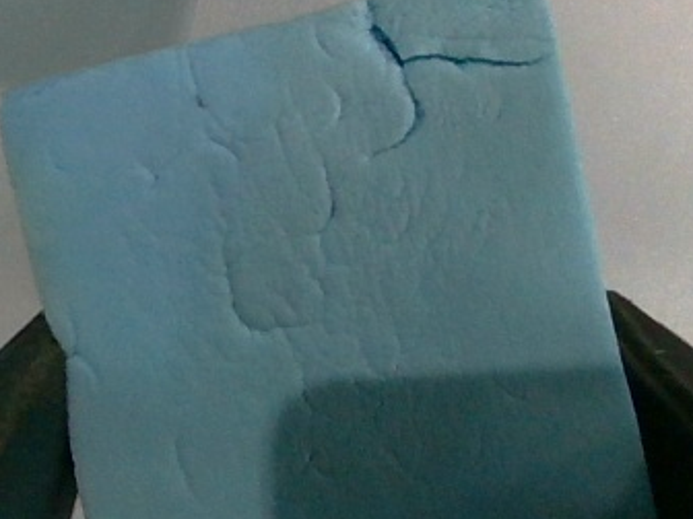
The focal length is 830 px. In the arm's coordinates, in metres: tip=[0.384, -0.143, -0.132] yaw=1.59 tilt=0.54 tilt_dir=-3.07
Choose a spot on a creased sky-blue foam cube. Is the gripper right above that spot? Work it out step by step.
Creased sky-blue foam cube: at (322, 256)
Where the gripper would land: (330, 316)
Gap right in the image ≈ -0.002 m
Gap up in the image ≈ 0.009 m
Image right, in the arm's axes = (cos(yaw), sin(yaw)) = (cos(1.59), sin(1.59)) = (-0.019, 1.000)
Image up, in the arm's axes = (-sin(yaw), cos(yaw)) = (-1.000, -0.019)
Move = gap right · image right + gap up · image up = -0.002 · (-0.019, 1.000) + 0.009 · (-1.000, -0.019) = (-0.009, -0.002) m
Target = tip + move = (0.384, -0.143) + (-0.009, -0.002) = (0.375, -0.145) m
Length of the move = √((-0.009)² + (-0.002)²) = 0.009 m
Lined up (within 0.02 m)? 0.009 < 0.02, so yes
